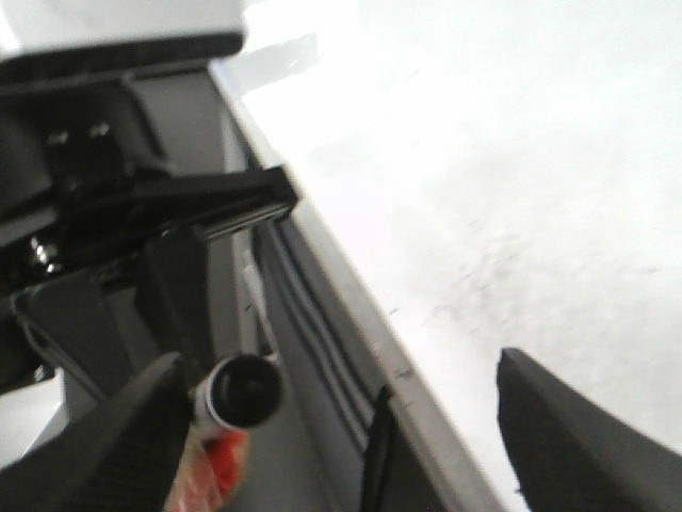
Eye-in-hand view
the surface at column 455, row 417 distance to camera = 28.4 centimeters
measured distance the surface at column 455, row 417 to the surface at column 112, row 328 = 19.2 centimeters
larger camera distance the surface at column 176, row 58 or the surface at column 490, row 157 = The surface at column 490, row 157
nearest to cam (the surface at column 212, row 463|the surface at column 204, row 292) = The surface at column 212, row 463
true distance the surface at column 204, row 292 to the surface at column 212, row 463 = 5.8 centimeters
